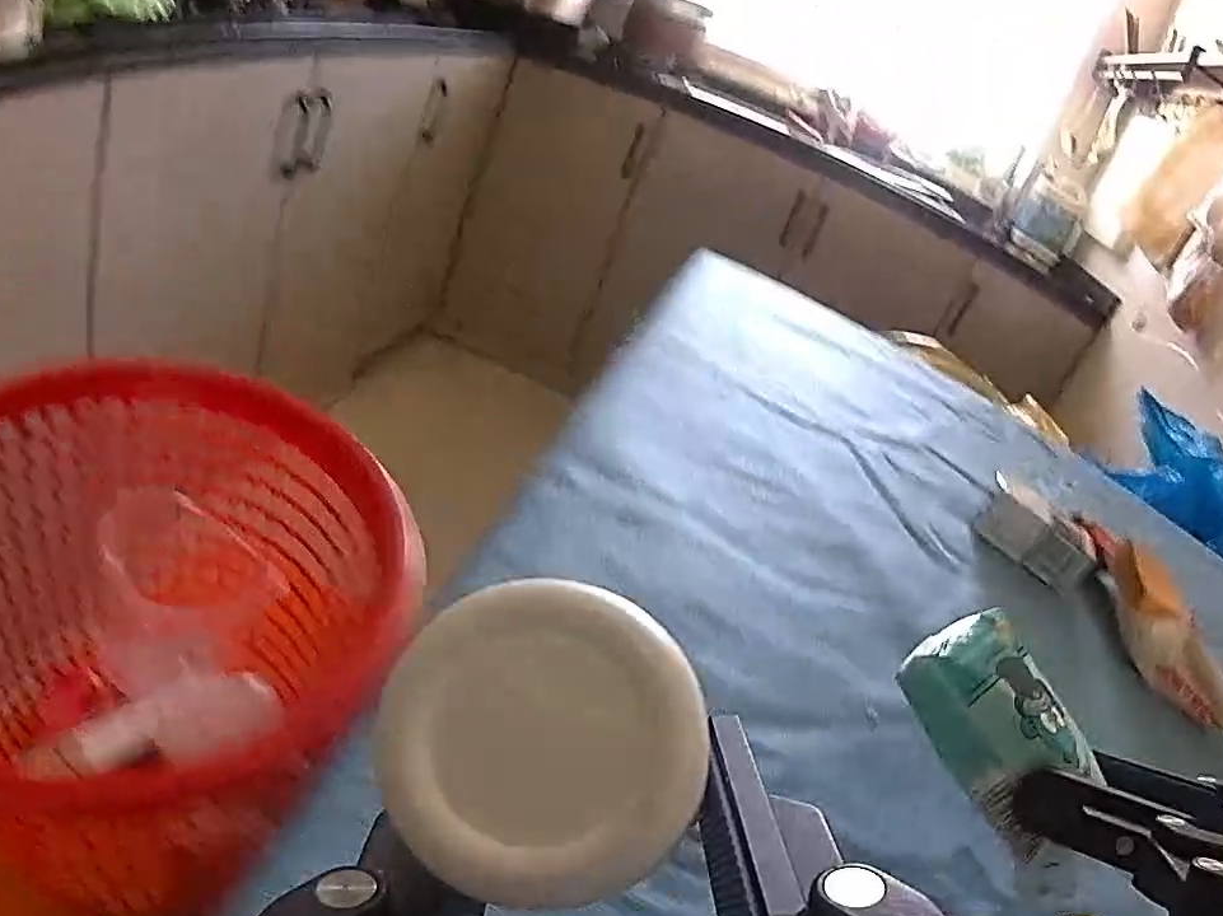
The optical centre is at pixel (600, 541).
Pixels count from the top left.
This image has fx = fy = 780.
Query: Hey, could you tell me where the white bottle sits relative to the gripper camera? Give me x, y, z in m, with the axes defined as x forward, y right, z up.
Result: (0.074, -0.006, -0.020)
